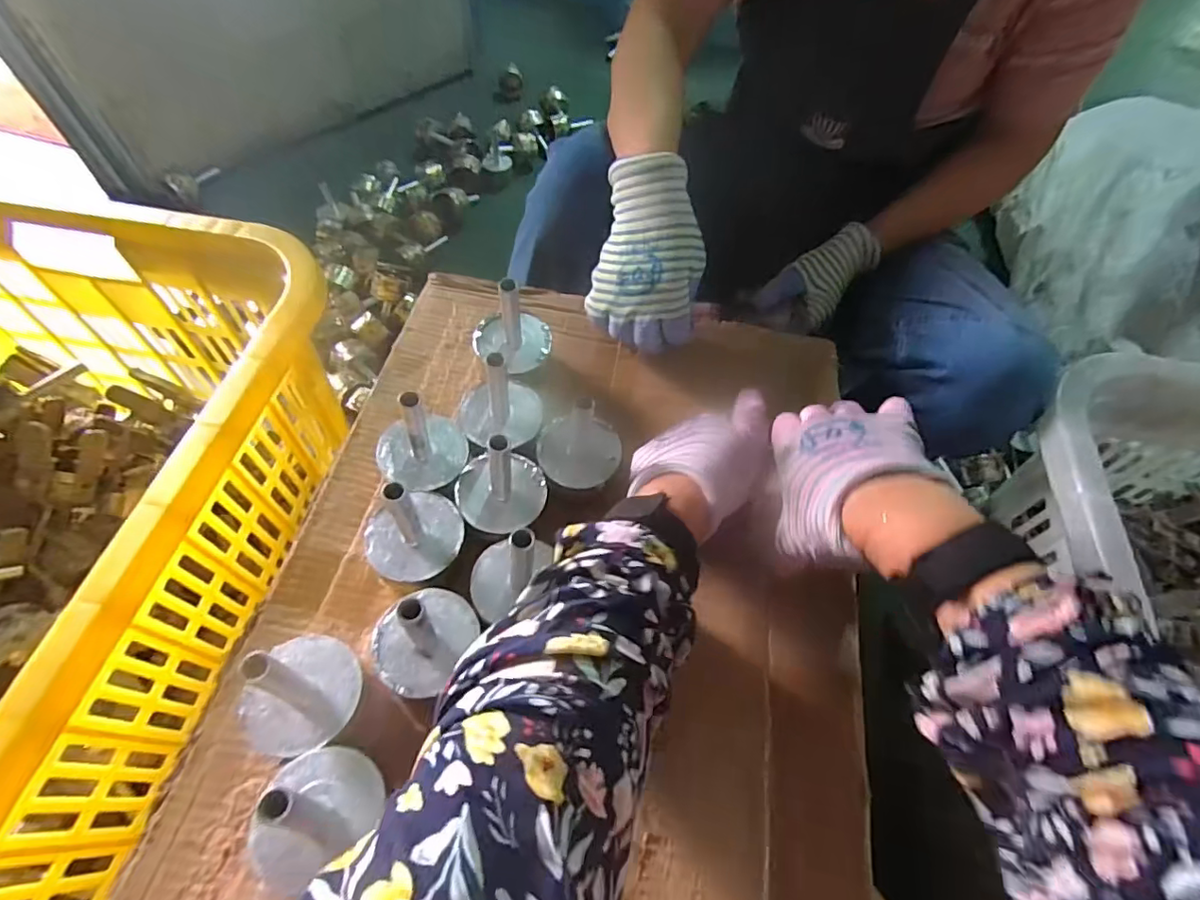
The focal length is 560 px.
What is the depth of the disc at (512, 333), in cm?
42.5
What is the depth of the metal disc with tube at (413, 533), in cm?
33.8
